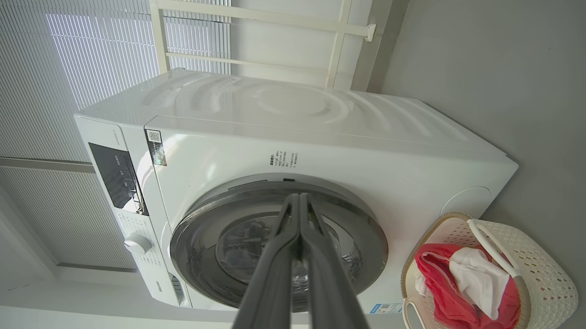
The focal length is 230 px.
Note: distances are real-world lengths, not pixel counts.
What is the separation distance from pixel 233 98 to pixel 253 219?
281 millimetres

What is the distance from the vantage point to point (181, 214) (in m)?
0.461

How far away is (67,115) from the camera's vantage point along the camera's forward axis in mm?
1355

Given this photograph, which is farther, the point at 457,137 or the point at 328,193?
the point at 457,137

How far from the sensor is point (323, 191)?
38.4 centimetres

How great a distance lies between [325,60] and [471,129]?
91.3 centimetres

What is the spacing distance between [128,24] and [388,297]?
65.55 inches

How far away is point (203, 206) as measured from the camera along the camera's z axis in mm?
407

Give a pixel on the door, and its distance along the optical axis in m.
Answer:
(371, 247), 0.480 m

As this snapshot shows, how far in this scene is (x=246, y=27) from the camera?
45.51 inches

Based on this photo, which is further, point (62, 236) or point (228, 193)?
point (62, 236)

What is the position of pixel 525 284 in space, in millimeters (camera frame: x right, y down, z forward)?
(320, 141, 288)

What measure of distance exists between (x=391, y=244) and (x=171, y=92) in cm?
60.7

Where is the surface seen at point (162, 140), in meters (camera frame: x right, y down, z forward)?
(-0.209, -0.067, 0.367)

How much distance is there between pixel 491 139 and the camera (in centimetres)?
50.2

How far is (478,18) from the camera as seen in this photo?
555 mm

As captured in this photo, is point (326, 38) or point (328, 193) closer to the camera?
point (328, 193)

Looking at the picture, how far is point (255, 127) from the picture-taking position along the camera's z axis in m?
0.398
